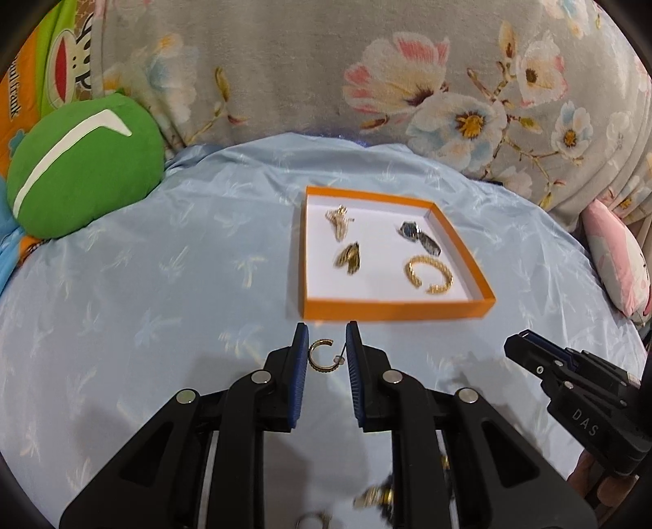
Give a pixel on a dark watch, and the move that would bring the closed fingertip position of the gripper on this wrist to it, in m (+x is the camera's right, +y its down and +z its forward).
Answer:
(419, 236), offset (0.132, -0.074, 0.204)

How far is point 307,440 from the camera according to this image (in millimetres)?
141

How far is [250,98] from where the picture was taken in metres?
0.364

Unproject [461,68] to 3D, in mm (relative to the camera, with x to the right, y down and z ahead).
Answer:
(241, -350, 295)

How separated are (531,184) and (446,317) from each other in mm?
534

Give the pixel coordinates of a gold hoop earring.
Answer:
[320, 355]

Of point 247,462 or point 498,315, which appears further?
point 498,315

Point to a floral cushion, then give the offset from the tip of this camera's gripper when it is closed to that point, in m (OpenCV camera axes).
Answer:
[366,81], offset (0.070, -0.350, 0.215)

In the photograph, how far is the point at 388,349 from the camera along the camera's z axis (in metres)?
0.208

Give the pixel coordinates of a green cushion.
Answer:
[82, 167]

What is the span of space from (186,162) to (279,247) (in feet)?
1.096

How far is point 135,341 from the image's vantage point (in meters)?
0.167

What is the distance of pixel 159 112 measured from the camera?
0.353 m

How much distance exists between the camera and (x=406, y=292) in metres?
0.264

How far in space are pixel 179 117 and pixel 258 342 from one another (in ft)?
1.505

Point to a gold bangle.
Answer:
[429, 274]

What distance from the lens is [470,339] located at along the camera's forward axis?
0.223m

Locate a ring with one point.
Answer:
[313,520]

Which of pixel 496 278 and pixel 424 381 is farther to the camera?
pixel 496 278

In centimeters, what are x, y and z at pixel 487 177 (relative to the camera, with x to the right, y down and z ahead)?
(39.2, -21.2, 49.4)

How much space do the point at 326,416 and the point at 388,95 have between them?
473mm

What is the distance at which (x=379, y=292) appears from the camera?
0.260m

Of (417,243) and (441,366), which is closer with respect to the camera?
(441,366)
